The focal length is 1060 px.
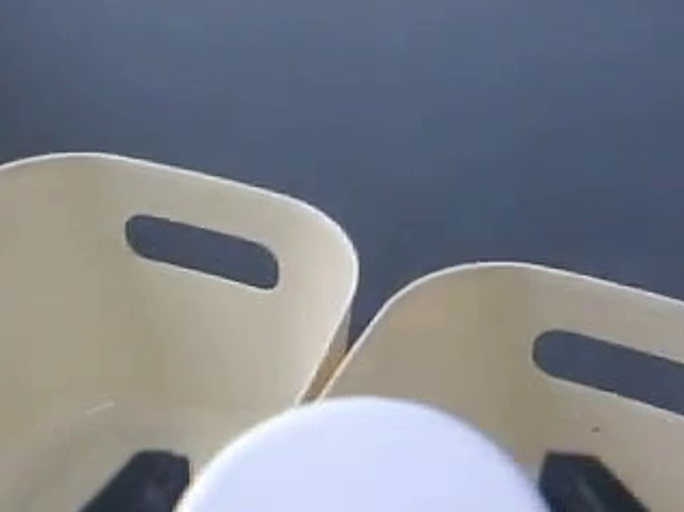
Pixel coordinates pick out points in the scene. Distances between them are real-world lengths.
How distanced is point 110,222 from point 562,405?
21.3 cm

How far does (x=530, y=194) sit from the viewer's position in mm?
732

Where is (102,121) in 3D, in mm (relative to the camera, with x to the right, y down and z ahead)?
(-203, -114, 904)

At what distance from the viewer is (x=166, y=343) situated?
1.668 ft

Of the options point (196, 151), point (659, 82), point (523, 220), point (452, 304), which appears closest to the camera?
point (452, 304)

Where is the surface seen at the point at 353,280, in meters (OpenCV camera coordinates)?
(0.004, 0.009, 0.391)

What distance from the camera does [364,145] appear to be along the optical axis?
2.544ft

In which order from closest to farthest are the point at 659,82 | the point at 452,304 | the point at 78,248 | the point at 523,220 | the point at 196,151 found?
the point at 452,304 < the point at 78,248 < the point at 659,82 < the point at 523,220 < the point at 196,151

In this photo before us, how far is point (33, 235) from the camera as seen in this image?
1.542ft

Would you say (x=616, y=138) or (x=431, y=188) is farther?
(x=431, y=188)

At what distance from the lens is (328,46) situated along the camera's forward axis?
2.418ft

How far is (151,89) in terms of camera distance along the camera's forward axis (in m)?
0.849

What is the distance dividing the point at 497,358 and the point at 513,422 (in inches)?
1.35

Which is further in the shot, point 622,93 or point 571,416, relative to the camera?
point 622,93

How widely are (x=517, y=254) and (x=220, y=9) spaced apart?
0.914 feet

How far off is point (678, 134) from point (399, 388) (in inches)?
13.57

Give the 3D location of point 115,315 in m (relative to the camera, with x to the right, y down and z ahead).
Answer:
(-0.107, 0.028, 0.505)

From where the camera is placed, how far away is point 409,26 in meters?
0.696

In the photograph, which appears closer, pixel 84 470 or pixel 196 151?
pixel 84 470

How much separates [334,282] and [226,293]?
7.6cm

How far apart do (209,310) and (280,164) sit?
14.03 inches

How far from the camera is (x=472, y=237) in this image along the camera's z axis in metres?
0.781

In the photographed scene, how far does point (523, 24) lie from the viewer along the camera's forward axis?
25.85 inches
